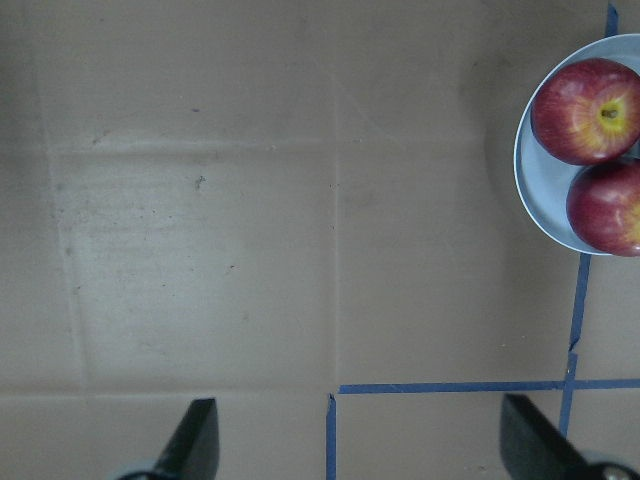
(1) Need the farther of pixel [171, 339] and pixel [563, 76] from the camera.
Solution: pixel [171, 339]
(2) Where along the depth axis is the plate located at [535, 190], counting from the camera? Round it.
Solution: 16 in
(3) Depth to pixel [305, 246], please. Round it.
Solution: 17 in
